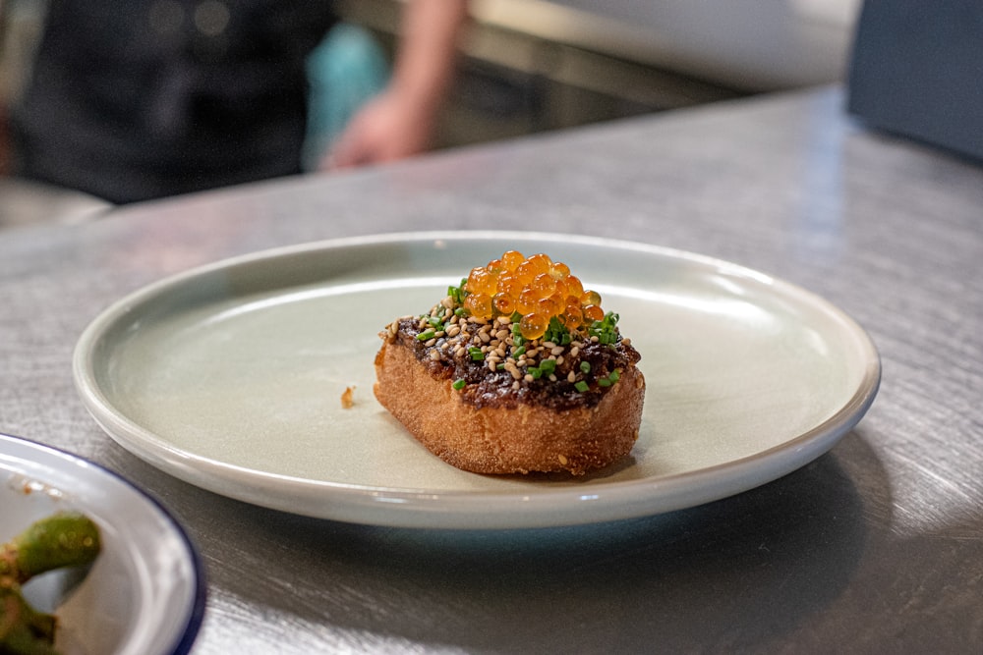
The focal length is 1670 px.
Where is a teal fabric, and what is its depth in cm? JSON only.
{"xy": [340, 85], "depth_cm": 142.7}
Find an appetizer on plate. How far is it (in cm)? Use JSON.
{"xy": [514, 372], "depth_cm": 42.5}
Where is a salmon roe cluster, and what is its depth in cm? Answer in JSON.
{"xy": [531, 294], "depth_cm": 43.3}
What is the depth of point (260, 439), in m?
0.441
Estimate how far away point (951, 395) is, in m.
0.503
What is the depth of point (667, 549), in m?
0.408
